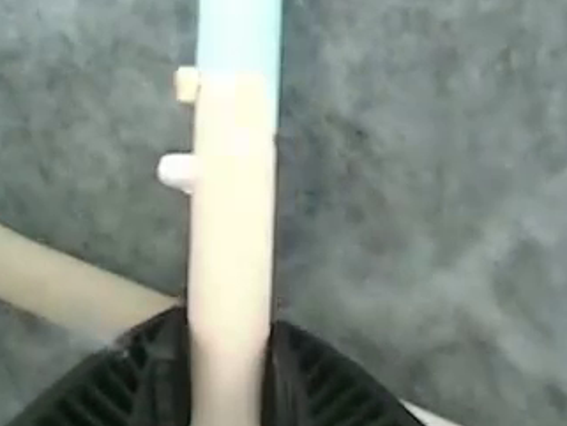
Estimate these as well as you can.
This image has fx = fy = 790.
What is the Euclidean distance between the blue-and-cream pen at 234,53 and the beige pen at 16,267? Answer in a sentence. Between the blue-and-cream pen at 234,53 and the beige pen at 16,267, the distance is 49mm.
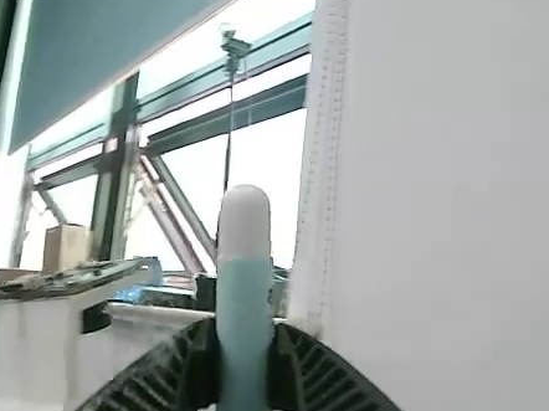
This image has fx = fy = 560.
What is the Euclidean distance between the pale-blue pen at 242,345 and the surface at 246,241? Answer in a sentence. Between the pale-blue pen at 242,345 and the surface at 246,241, the distance is 23mm.
